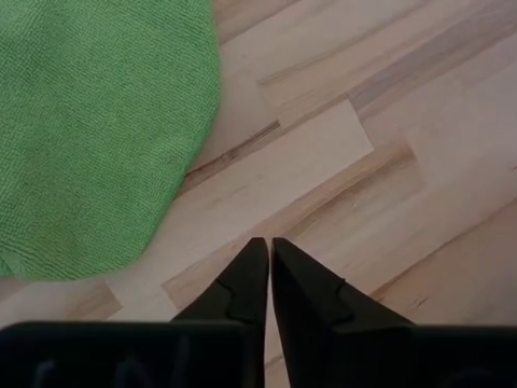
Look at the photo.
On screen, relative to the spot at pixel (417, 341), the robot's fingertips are higher.
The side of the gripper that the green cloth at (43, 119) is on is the left.
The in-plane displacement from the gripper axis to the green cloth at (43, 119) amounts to 4.8 in to the left and 1.2 in up.
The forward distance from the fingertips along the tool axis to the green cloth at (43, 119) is 4.1 in.
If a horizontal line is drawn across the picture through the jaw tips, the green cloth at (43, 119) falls above it.
